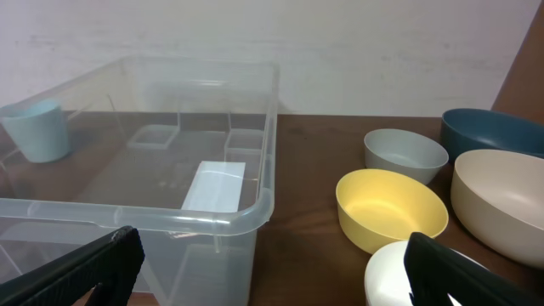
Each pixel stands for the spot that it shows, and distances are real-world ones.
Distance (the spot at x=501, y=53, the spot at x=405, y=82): 20 centimetres
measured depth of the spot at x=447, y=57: 57 centimetres
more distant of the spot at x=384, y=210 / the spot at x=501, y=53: the spot at x=501, y=53
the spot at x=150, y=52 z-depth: 53 centimetres
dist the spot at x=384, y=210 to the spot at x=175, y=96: 42 centimetres
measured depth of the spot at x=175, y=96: 54 centimetres
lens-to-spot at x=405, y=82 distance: 60 centimetres
